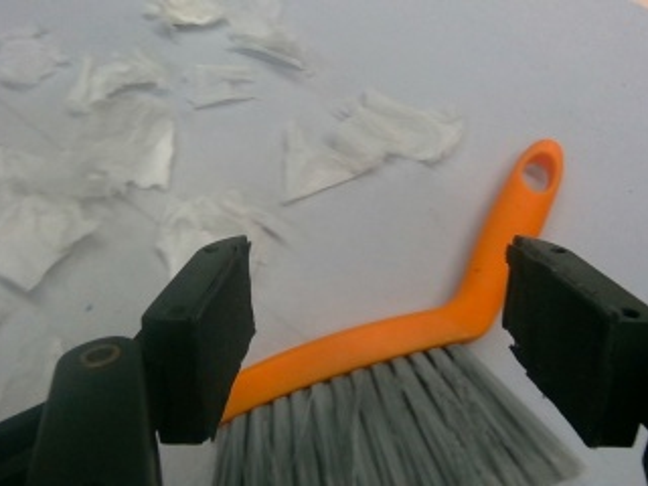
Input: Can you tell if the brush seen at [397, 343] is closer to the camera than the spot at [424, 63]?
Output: yes
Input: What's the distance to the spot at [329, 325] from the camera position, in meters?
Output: ~0.191 m
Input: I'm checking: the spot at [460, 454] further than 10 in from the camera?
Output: no
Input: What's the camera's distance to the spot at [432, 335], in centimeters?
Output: ~17.0 cm
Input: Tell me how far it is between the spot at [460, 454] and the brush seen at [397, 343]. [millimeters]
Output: ~44 mm
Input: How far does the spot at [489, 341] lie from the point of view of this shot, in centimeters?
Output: ~18.8 cm
